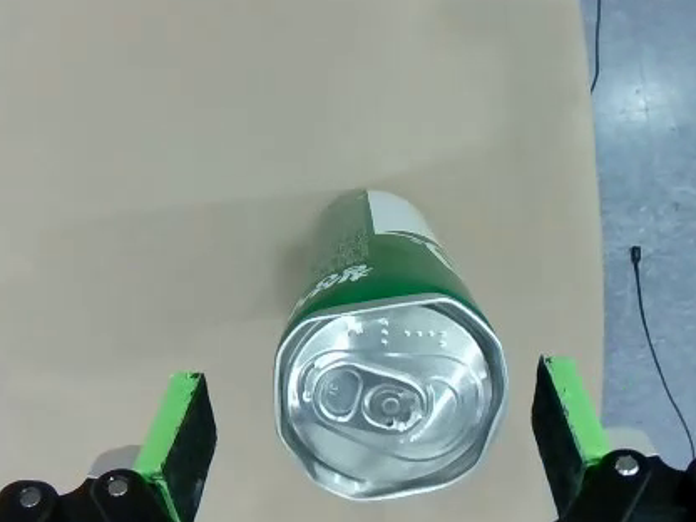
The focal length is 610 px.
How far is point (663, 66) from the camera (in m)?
1.030
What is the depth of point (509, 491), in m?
0.257
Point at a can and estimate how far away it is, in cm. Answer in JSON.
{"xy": [388, 355], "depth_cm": 11.9}
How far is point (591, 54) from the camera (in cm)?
104.0
